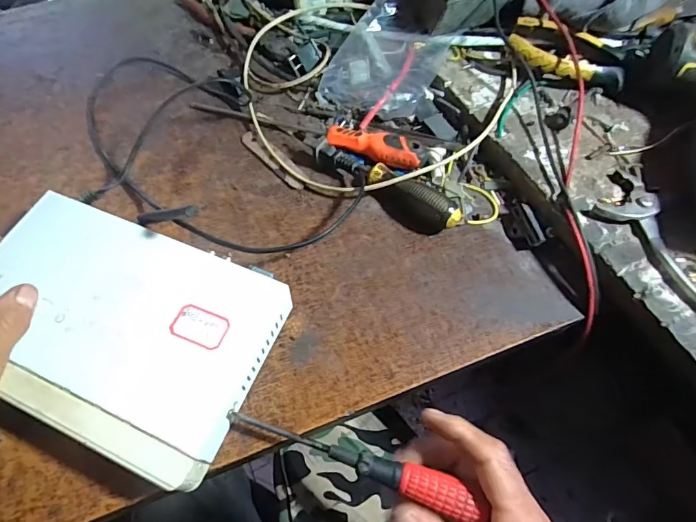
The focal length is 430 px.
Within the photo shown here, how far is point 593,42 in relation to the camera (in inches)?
16.15

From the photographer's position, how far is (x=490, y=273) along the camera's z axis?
35.8 centimetres

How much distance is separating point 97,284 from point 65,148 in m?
0.199

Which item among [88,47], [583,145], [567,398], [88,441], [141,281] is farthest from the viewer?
[567,398]

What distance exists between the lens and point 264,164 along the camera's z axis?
409mm

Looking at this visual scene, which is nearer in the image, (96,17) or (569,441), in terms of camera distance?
(96,17)

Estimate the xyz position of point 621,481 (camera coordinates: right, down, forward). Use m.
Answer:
(0.577, 0.468, 0.951)

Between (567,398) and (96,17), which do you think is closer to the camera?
(96,17)

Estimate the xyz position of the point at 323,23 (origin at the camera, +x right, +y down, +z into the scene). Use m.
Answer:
(-0.029, -0.273, 0.497)

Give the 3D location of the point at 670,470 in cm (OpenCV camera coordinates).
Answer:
(60.8, 39.6, 85.3)

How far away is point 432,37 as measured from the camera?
0.454 meters

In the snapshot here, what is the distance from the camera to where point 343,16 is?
0.509 m

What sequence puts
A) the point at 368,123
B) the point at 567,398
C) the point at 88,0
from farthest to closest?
the point at 567,398
the point at 88,0
the point at 368,123

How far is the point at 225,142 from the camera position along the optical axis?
1.393 ft

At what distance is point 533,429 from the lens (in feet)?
3.489

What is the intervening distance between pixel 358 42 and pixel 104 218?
11.95 inches

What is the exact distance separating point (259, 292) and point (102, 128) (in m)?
0.278

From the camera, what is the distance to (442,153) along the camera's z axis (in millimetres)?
400

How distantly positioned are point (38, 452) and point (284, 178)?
283 mm

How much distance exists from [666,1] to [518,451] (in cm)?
98.9

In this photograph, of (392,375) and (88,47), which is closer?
(392,375)

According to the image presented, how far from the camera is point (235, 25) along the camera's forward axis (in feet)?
1.669

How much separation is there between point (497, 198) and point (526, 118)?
79 mm
